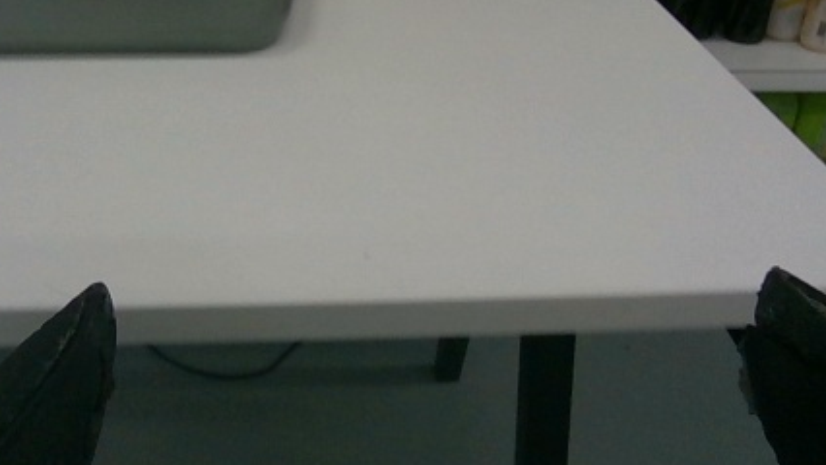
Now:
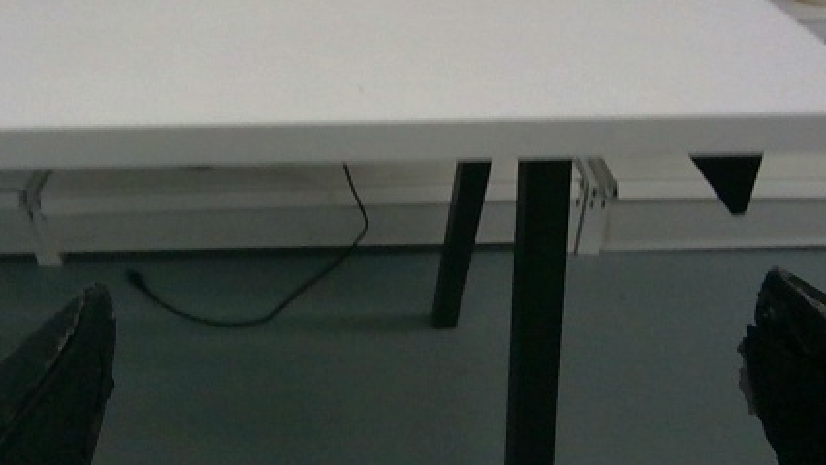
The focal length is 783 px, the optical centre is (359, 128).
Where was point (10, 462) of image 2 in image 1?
on the gripper
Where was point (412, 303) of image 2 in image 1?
[414, 357]
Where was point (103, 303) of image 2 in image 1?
on the gripper
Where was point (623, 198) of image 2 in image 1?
hidden
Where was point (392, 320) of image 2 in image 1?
[395, 373]
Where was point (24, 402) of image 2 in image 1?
on the gripper
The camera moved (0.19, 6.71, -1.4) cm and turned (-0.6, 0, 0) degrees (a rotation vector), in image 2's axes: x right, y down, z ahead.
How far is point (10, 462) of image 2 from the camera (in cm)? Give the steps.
Match in image 1: it moves with the camera, so can't triangulate
Estimated depth ≈ 7.3 cm
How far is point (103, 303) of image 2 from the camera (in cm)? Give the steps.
Match in image 1: it moves with the camera, so can't triangulate
Estimated depth ≈ 9.7 cm
